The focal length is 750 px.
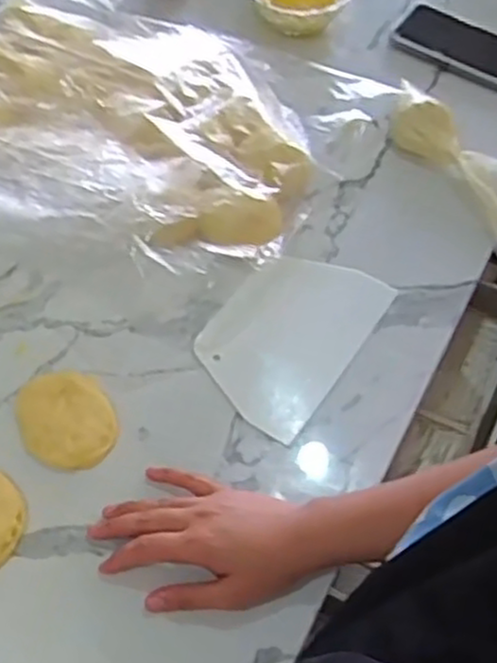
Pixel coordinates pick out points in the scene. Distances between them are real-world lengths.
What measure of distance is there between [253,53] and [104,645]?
0.613 meters

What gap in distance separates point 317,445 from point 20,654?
0.266 metres

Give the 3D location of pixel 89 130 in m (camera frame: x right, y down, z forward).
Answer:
(-0.147, -0.185, 0.704)

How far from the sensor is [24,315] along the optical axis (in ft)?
2.139

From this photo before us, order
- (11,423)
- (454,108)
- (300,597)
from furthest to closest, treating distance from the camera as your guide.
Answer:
(454,108) > (11,423) > (300,597)

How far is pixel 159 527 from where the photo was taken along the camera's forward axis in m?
0.524

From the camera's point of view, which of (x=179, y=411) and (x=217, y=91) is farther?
(x=217, y=91)

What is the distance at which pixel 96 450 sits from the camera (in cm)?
58.0

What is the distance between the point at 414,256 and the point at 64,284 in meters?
0.317

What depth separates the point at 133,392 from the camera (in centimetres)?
61.6

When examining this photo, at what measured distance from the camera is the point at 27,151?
68.7cm

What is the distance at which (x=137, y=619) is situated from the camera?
1.698 ft

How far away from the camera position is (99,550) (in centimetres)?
54.2

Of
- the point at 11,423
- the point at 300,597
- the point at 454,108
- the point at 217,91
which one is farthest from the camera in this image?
the point at 454,108

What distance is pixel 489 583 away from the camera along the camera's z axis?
25.6 cm

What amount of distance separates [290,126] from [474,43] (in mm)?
262

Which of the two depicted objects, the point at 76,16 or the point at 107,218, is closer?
the point at 107,218

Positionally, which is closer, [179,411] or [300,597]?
[300,597]

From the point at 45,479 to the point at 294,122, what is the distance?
428 mm

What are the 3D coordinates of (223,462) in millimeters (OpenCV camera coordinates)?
(-20, 103, 585)

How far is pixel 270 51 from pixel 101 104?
8.45 inches

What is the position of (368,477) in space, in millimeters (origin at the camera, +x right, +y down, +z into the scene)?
(92, 113, 577)

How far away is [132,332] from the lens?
64.5 centimetres
